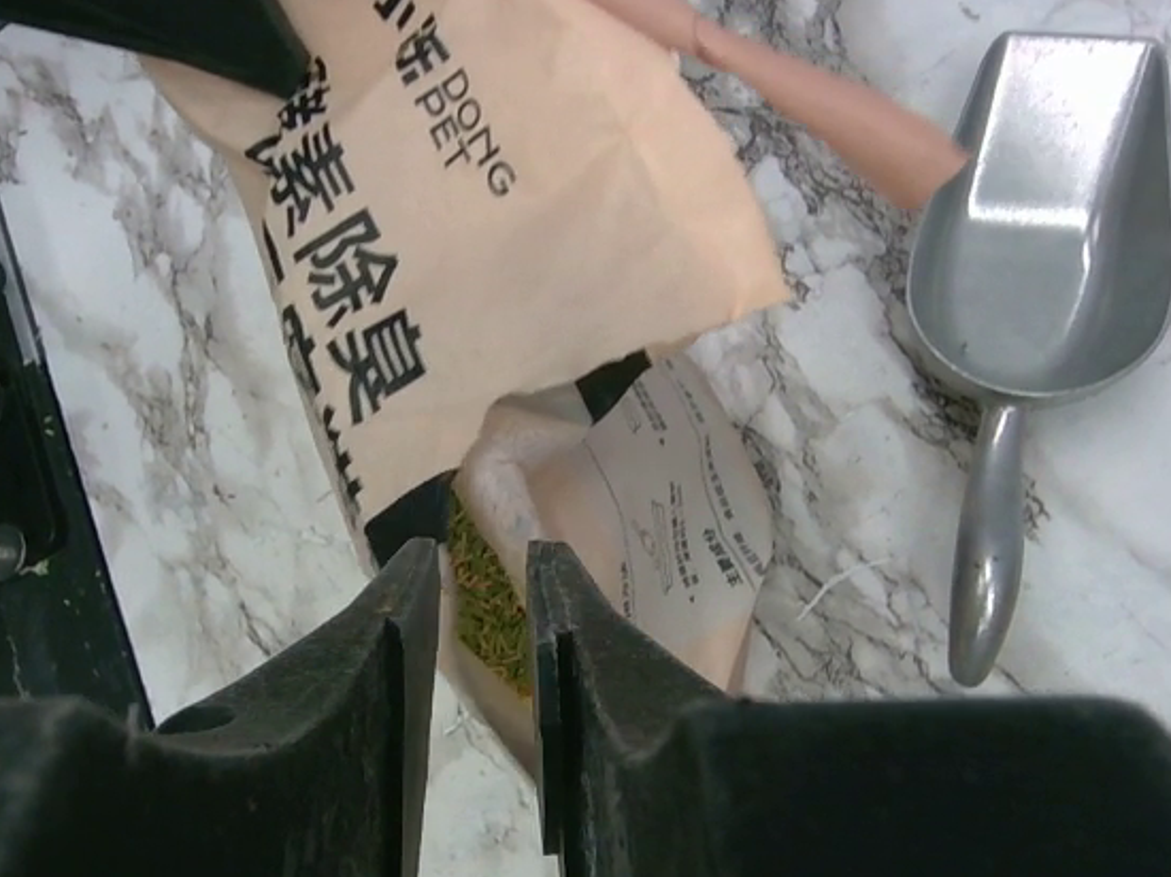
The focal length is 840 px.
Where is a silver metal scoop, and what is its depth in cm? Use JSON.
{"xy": [1044, 260], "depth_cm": 31.3}
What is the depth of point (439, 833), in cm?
34.5
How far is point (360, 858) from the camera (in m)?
0.074
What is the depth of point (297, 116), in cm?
20.8
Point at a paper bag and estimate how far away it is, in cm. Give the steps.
Position in the image: (497, 201)
Opposite edges: (263, 250), (673, 67)
Span in pixels = √((673 − 263)² + (250 − 67)²) = 449 px
Actual span ≈ 10.6 cm
Depth = focal length × actual span / span in pixels = 840 × 10.6 / 449 = 19.8 cm
